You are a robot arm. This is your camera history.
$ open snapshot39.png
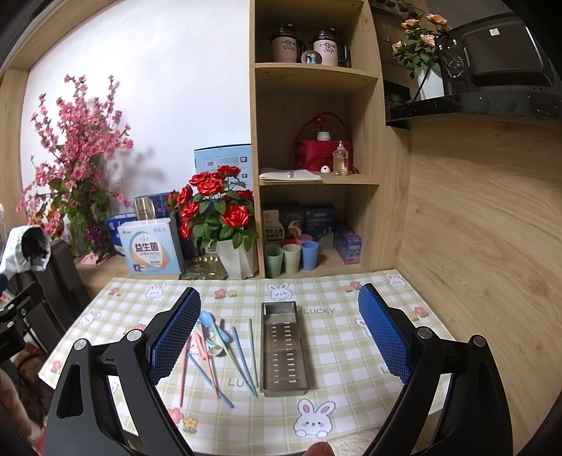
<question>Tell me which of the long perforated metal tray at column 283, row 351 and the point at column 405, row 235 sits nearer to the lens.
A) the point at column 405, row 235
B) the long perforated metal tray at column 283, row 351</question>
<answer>B</answer>
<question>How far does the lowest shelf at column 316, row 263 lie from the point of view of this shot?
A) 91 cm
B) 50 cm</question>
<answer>A</answer>
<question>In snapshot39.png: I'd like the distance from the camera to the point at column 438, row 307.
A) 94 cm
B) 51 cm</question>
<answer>B</answer>
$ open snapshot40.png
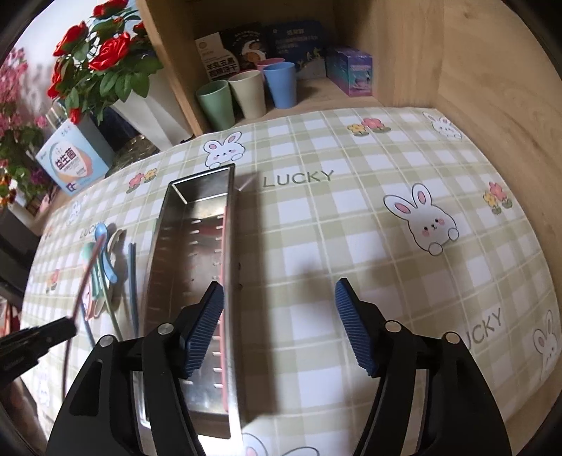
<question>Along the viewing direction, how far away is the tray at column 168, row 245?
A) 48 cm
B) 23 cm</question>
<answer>B</answer>
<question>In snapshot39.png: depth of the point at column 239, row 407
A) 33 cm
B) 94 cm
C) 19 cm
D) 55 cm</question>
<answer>A</answer>
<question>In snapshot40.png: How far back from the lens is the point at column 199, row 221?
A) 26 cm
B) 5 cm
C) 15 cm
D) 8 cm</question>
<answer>A</answer>
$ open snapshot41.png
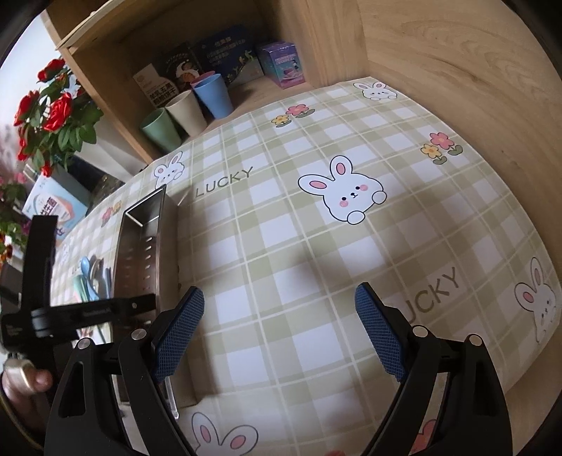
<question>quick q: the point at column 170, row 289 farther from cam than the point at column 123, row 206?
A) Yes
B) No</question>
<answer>B</answer>
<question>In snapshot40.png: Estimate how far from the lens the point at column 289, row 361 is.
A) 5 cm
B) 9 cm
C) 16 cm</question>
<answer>C</answer>
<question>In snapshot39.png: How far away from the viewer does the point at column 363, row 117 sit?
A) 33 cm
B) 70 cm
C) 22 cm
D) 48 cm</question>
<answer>B</answer>
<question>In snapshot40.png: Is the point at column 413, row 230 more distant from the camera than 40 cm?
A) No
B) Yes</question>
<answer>A</answer>
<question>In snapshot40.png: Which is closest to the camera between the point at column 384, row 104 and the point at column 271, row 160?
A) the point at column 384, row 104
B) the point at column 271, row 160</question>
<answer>B</answer>
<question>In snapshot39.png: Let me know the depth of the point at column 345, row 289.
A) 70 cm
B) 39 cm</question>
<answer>A</answer>
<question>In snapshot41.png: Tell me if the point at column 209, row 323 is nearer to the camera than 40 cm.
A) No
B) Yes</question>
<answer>B</answer>
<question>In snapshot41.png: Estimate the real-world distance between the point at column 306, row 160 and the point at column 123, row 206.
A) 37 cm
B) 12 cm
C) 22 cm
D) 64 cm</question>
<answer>A</answer>
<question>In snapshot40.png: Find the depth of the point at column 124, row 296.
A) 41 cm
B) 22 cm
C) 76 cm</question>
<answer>B</answer>
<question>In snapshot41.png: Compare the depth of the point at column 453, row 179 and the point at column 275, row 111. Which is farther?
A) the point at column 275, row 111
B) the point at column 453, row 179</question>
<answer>A</answer>
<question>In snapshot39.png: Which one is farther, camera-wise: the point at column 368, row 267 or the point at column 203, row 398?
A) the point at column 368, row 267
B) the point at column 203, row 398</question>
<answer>A</answer>
